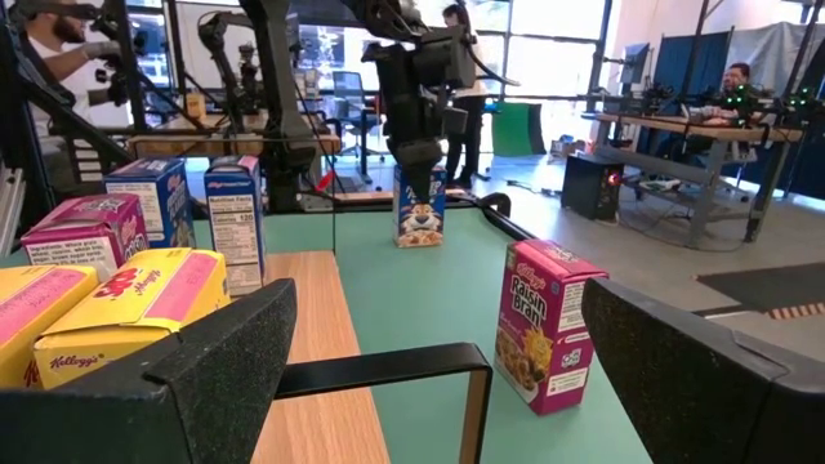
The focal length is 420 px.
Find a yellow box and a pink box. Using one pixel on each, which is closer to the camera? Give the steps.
Yellow box: at (164, 290), depth ≈ 15.5 cm
Pink box: at (543, 337), depth ≈ 31.7 cm
Compare the depths: 15.5 < 31.7
Closer: yellow box
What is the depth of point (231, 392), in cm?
7.6
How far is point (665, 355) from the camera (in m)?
0.078
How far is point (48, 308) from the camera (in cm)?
15.0
